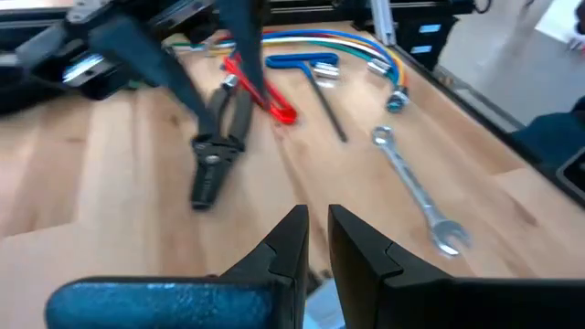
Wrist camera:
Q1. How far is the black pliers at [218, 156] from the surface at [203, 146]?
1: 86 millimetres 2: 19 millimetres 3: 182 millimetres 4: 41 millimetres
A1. 2

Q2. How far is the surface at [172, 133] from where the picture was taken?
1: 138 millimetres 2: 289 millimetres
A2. 2

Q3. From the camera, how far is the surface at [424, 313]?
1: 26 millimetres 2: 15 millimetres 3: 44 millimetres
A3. 3

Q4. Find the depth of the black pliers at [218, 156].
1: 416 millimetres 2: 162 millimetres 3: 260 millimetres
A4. 3

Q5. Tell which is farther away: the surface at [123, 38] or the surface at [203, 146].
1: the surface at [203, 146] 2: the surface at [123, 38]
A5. 1

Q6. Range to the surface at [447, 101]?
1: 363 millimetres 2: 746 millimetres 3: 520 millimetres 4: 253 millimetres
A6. 1

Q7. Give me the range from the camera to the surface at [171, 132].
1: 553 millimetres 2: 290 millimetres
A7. 2

